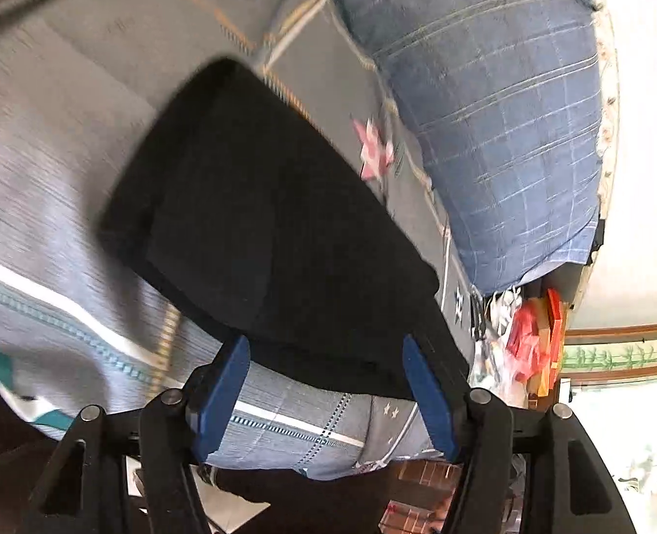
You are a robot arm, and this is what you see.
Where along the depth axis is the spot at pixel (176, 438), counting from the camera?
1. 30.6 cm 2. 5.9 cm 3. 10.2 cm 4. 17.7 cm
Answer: 2. 5.9 cm
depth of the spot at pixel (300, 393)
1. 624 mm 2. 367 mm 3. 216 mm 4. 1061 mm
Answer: 3. 216 mm
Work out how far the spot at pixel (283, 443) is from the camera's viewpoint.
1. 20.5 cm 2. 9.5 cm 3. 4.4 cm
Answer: 1. 20.5 cm
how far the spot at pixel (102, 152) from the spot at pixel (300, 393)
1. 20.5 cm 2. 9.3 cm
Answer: 1. 20.5 cm
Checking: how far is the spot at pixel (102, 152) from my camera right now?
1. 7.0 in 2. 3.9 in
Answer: 2. 3.9 in
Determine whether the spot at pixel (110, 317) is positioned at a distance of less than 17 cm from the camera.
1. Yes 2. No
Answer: 1. Yes
